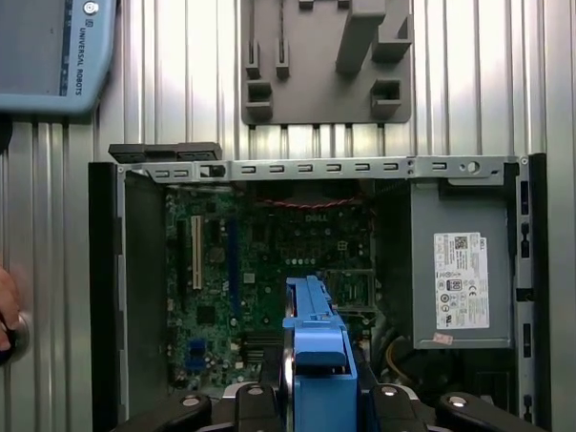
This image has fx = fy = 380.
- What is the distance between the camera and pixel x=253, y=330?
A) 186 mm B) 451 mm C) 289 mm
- B) 451 mm
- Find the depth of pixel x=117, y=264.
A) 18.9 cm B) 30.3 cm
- B) 30.3 cm
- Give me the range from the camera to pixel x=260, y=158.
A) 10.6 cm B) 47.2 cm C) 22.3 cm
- B) 47.2 cm
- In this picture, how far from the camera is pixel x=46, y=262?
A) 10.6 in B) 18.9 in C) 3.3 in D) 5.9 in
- B) 18.9 in
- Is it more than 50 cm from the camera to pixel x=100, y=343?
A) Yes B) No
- B) No
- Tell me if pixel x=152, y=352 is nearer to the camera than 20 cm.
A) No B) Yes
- A) No
